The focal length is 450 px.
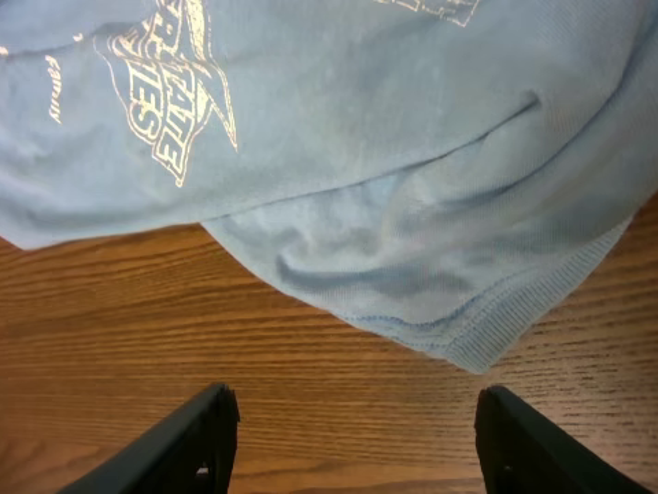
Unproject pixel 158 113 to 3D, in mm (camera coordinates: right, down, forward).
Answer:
(-68, -54, 182)

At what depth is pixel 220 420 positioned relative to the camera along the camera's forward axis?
0.086m

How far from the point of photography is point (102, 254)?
24.6 centimetres

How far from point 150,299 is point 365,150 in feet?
0.489

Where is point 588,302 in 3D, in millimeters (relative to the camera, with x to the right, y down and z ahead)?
(83, 18, 136)

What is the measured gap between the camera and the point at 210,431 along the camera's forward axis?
0.081 metres

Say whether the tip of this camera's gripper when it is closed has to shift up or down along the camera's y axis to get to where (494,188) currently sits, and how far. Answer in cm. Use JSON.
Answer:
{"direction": "up", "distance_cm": 5.2}

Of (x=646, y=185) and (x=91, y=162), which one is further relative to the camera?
(x=91, y=162)

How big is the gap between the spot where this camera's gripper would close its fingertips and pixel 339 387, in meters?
0.101

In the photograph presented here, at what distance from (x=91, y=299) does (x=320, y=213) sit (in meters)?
0.169

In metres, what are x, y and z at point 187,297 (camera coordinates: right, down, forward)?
(-0.069, 0.025, 0.222)

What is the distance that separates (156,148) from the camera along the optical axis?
19.0 centimetres

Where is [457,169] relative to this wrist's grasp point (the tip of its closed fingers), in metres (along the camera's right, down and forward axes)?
(0.034, -0.058, 0.039)

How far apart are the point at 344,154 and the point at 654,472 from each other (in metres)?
0.147

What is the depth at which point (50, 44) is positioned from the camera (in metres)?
0.210

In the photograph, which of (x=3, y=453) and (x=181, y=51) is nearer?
(x=181, y=51)

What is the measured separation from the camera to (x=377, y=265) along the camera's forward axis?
157 mm

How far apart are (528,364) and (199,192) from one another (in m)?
0.142

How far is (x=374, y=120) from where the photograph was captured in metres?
0.145

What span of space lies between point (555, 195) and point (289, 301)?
0.113m

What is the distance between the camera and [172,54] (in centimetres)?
16.7

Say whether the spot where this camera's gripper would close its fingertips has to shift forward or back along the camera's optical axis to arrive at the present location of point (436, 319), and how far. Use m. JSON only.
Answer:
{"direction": "forward", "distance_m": 0.058}

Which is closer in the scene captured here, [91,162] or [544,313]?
[544,313]

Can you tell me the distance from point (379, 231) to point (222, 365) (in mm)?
117

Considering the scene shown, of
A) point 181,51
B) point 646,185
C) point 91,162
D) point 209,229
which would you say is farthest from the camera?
point 91,162

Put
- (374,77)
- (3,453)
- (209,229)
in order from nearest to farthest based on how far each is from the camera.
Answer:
(374,77), (209,229), (3,453)

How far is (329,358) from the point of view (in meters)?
0.191
